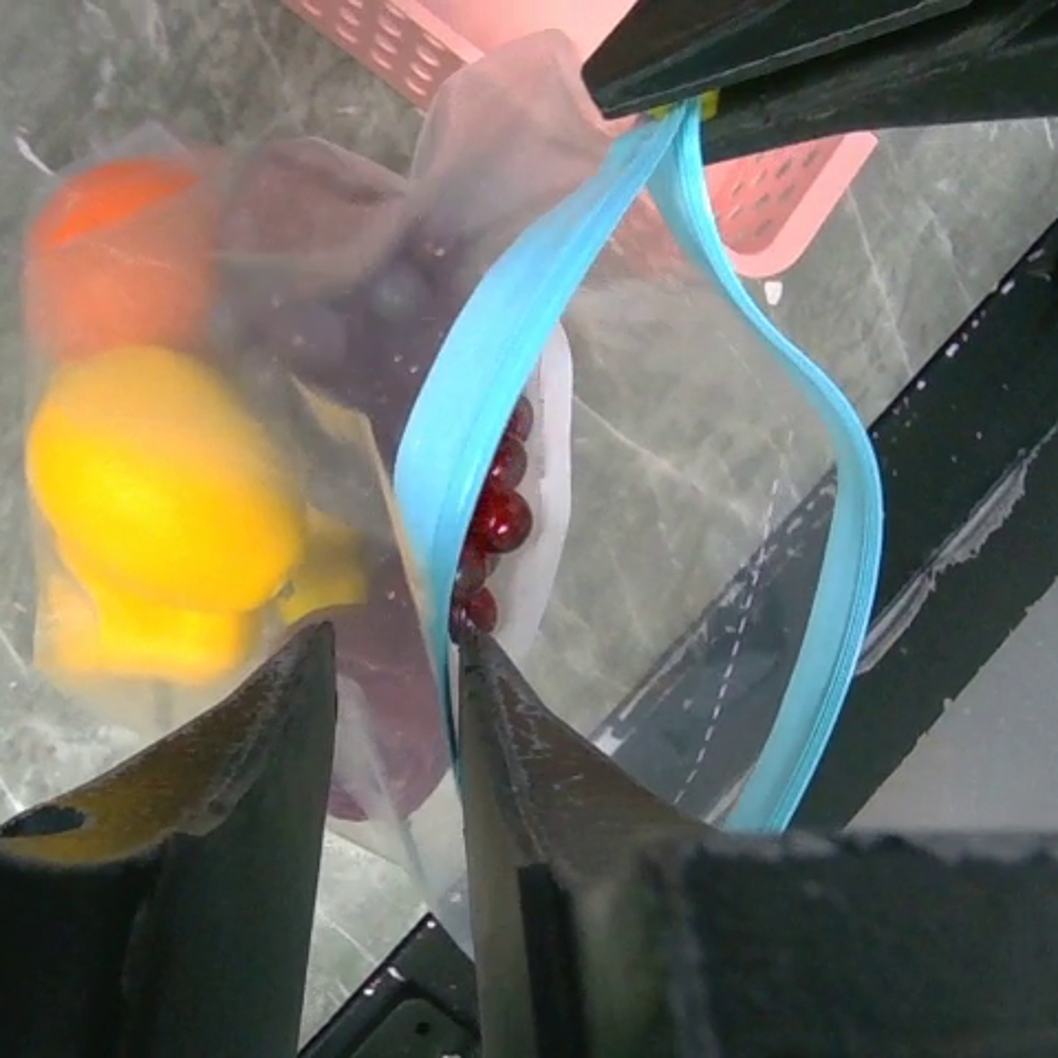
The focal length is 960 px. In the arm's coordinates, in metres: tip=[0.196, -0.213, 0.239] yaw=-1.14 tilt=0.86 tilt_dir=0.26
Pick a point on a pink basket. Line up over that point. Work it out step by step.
Pink basket: pixel (779, 188)
Where the gripper would land: (329, 576)
Gap right in the picture ≈ 0.156 m
Gap up in the picture ≈ 0.131 m
Picture right, in the arm's axes = (cos(yaw), sin(yaw)) = (cos(-1.14), sin(-1.14)) = (0.418, -0.909)
Picture up, in the arm's axes = (-sin(yaw), cos(yaw)) = (0.909, 0.418)
Move = gap right · picture right + gap up · picture up = 0.156 · (0.418, -0.909) + 0.131 · (0.909, 0.418) = (0.184, -0.087) m
Target = tip + move = (0.196, -0.213) + (0.184, -0.087) = (0.380, -0.300) m
Distance to move = √(0.184² + (-0.087)²) = 0.204 m
Lined up already (within 0.02 m)? 0.204 ≥ 0.02, so no
